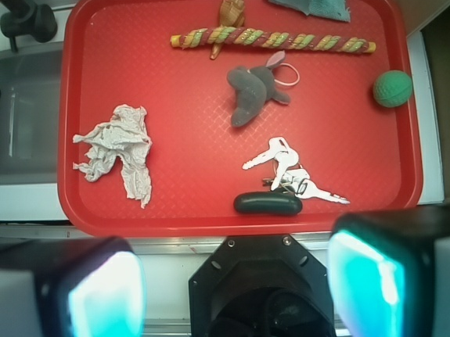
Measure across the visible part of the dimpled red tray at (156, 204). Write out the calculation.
True span ≈ 41.9 cm
Edges: (59, 112), (414, 101)
Span in pixels = √((414 - 59)² + (112 - 101)²) = 355 px
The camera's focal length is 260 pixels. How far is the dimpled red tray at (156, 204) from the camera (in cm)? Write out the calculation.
Depth = focal length × true span / span in pixels = 260 × 41.9 / 355 = 30.7 cm
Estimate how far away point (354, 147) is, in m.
0.305
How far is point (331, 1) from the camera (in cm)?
30.4
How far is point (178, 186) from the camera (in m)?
0.299
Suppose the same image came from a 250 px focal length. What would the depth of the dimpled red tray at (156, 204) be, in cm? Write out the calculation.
Depth = focal length × true span / span in pixels = 250 × 41.9 / 355 = 29.5 cm
